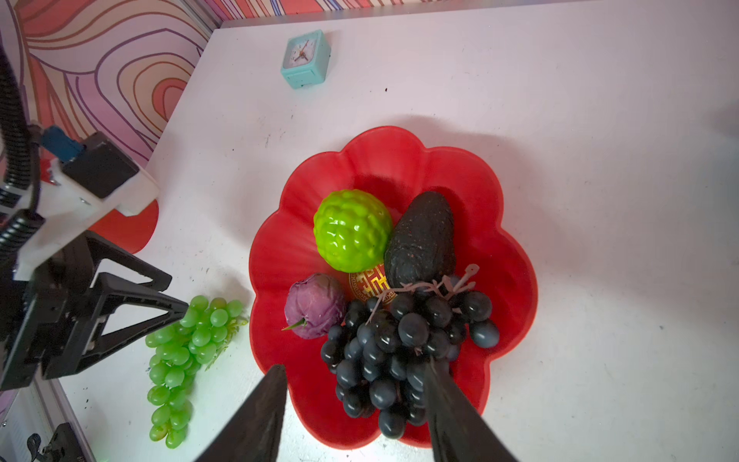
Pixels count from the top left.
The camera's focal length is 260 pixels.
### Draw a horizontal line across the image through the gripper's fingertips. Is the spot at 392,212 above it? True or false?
True.

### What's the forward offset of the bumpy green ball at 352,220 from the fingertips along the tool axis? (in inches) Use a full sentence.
Ignoring sideways offset, the bumpy green ball at 352,220 is ahead of the fingertips along the gripper's pointing direction by 6 in.

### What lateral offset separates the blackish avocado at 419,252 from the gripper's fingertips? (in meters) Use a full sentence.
The off-center distance of the blackish avocado at 419,252 from the gripper centerline is 0.05 m right.

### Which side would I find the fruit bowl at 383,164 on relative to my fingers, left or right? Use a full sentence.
The fruit bowl at 383,164 is positioned to the gripper's right.

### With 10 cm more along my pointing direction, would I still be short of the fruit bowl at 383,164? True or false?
True.

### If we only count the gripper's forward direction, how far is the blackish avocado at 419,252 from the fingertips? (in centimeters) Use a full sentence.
Projected onto the approach axis, the distance from the fingertips to the blackish avocado at 419,252 comes to 12 cm.

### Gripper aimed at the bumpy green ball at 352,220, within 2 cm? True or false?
True.

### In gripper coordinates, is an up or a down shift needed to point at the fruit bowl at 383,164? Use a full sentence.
In the gripper's frame, the vertical direction toward the fruit bowl at 383,164 is up.

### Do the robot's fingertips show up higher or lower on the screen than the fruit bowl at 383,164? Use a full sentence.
The robot's fingertips are lower in the photo.

